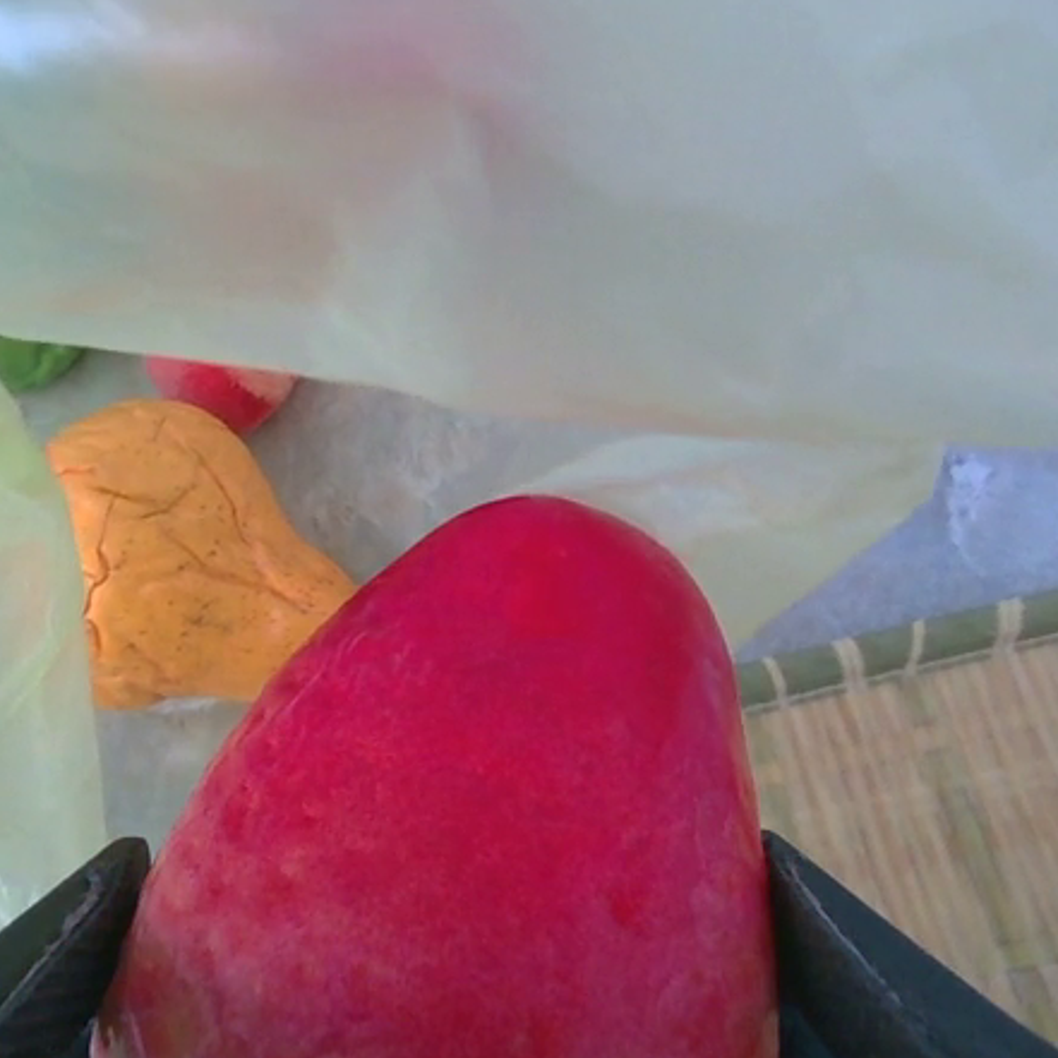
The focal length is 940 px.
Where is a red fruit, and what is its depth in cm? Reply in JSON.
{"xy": [459, 884], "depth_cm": 7.3}
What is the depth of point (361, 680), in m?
0.09
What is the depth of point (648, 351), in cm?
21.6
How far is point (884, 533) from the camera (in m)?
0.21
